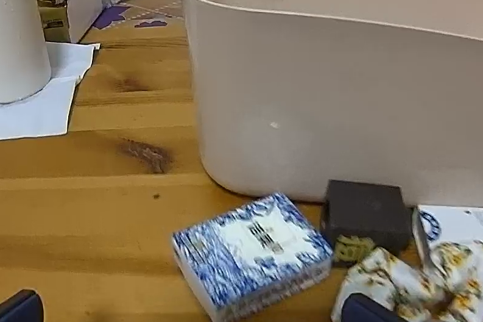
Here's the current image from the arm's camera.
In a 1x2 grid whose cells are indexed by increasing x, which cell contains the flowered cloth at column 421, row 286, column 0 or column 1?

Column 1.

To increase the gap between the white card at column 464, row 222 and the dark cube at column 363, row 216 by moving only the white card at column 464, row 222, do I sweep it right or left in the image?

Right.

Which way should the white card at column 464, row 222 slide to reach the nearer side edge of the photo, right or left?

Right.

